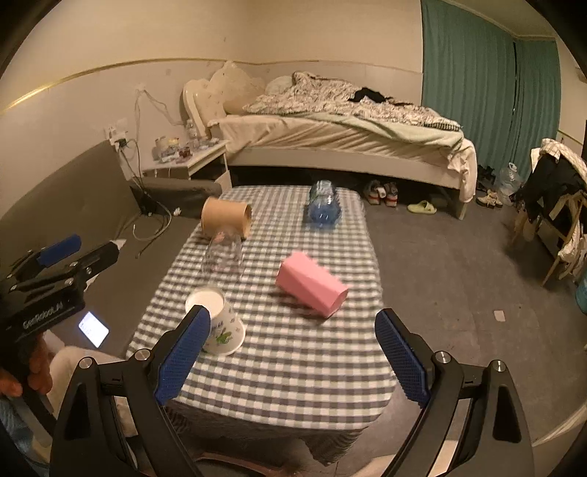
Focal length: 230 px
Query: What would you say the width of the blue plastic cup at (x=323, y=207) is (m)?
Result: The estimated width of the blue plastic cup at (x=323, y=207) is 0.066 meters.
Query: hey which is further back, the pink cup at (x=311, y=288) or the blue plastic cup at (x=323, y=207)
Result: Seen from the camera, of the pink cup at (x=311, y=288) and the blue plastic cup at (x=323, y=207) the further one is the blue plastic cup.
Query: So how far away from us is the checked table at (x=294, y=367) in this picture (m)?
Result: The checked table at (x=294, y=367) sits 0.265 meters from the camera.
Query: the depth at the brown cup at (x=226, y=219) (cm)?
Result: The z-distance from the camera to the brown cup at (x=226, y=219) is 42.6 centimeters.
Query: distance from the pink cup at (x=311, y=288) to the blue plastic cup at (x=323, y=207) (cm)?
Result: The blue plastic cup at (x=323, y=207) lies at a distance from the pink cup at (x=311, y=288) of about 21.7 centimeters.
